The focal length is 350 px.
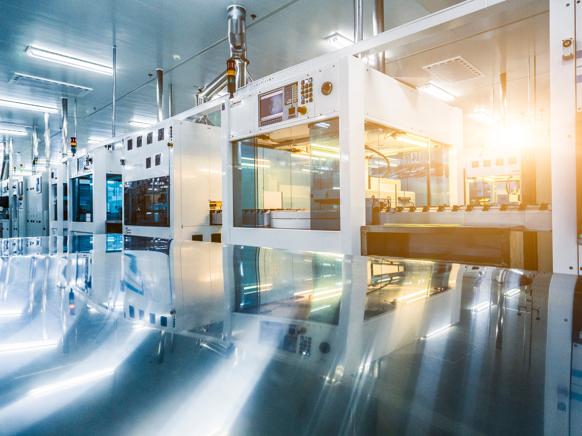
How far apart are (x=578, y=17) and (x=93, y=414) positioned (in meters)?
2.80

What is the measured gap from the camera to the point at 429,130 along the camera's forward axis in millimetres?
3986

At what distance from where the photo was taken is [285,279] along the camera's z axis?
1001mm

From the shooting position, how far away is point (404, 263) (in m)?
1.30

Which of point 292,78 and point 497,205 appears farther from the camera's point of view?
point 292,78

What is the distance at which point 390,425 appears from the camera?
11.1 inches

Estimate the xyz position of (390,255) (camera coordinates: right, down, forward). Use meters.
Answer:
(0.84, 0.31, 3.00)

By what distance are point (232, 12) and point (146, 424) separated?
203 inches

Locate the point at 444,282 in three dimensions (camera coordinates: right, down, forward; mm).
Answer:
(378, 160, 888)

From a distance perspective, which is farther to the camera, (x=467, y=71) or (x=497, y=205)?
(x=467, y=71)

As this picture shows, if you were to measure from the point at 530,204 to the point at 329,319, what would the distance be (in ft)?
8.23

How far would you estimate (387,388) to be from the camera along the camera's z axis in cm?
34

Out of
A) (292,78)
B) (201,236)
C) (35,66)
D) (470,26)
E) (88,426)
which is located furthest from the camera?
(35,66)

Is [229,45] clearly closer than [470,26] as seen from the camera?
No

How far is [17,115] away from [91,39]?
5428 mm

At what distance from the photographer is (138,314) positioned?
602 millimetres

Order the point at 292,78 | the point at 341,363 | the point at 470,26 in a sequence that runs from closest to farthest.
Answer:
the point at 341,363, the point at 470,26, the point at 292,78

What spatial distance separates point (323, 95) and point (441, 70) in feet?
14.5

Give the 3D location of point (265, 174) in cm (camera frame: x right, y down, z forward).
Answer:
(-30, -50, 404)

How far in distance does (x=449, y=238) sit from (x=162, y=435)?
292cm

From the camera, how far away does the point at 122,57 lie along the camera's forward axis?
5959mm

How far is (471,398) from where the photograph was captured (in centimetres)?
32

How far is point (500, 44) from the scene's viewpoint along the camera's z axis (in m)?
5.64
